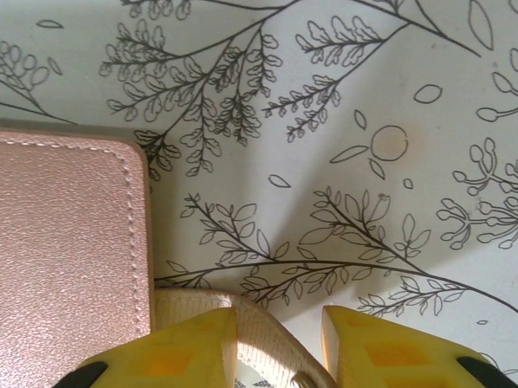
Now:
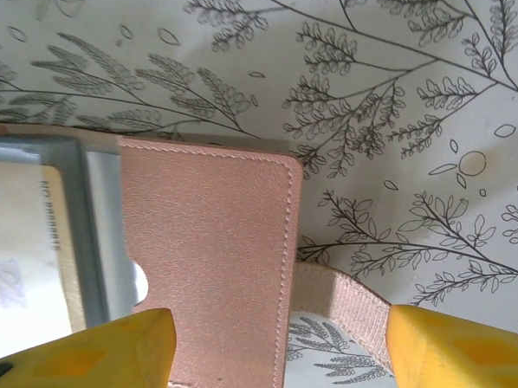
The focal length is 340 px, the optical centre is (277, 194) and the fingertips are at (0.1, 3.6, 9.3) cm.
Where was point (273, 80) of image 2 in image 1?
[77, 33]
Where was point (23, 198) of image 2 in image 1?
out of view
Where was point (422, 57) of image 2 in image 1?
out of view
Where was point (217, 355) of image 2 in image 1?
out of view
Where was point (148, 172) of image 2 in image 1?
out of view
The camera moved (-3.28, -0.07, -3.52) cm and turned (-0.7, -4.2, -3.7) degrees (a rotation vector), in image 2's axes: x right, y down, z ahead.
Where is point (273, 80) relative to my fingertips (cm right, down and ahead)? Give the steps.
Match in image 1: (77, 33)
Lens distortion: small
Corrected for the turn = (77, 33) rotated by (0.7, 4.2, 3.7) degrees = (119, 23)
Parallax in x = 119 - 273 = -154 px
Pixels from centre = 119 - 277 = -158 px
Depth = (focal length × move right - pixels from centre × move ahead) / parallax = (340 × (-3.28) - (-158) × (-3.52)) / (-154) = (-1115.2 - 556.16) / (-154) = -1671.36 / (-154) = 10.9 cm
Right of the camera = (x - centre x) × depth / focal length = (273 - 277) × 10.9 / 340 = -0.1 cm
Down from the camera = (y - centre y) × depth / focal length = (80 - 194) × 10.9 / 340 = -3.7 cm
Offset = (right, down, depth) - fingertips = (-0.1, -3.7, 10.9) - (0.1, 3.6, 9.3) = (-0.2, -7.3, 1.6) cm
Between the fingers? no
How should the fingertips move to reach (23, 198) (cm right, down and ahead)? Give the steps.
Match in image 1: out of view, so can't triangulate
Depth by eye ≈ 10.9 cm
Right of the camera ≈ -8.3 cm
Down from the camera ≈ 0.1 cm
Offset = (right, down, depth) - fingertips = (-8.3, 0.1, 10.9) - (0.1, 3.6, 9.3) = (-8.4, -3.5, 1.6) cm
Between the fingers? no
